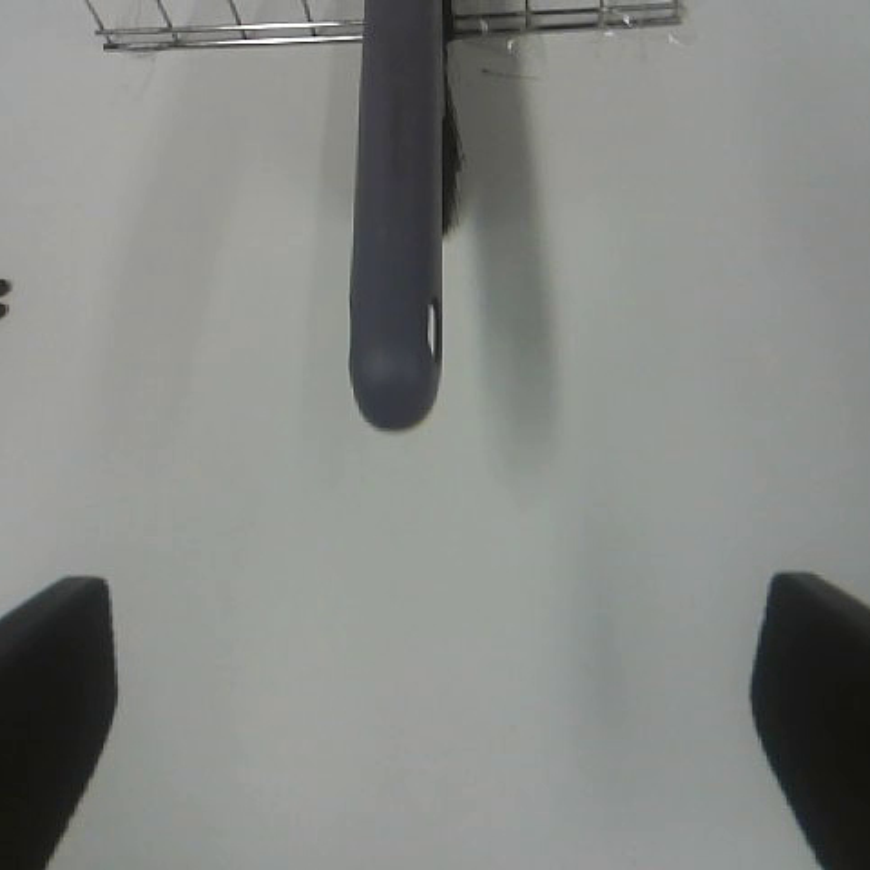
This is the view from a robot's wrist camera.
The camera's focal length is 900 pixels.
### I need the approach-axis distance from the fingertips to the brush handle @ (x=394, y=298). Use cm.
16.2 cm.

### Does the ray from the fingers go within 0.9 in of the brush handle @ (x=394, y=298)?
Yes.

